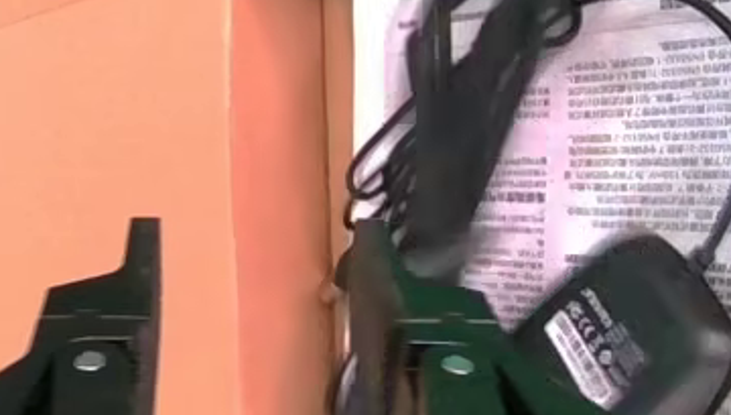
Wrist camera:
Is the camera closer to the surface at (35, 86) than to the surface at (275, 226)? no
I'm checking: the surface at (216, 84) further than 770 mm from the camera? no
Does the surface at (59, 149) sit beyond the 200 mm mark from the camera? yes
